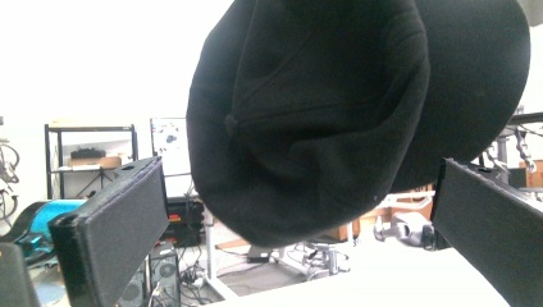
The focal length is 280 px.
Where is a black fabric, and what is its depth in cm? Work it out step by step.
Pixel: (307, 100)
Opposite edges: (187, 123), (501, 123)
Span in the image = 501 − 187 = 314 px
True span ≈ 23.8 cm
Distance = focal length × true span ÷ span in the image = 280 × 23.8 ÷ 314 = 21.2 cm
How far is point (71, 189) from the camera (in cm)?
287.6
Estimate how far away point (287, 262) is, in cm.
221.0
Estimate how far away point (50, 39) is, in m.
2.708
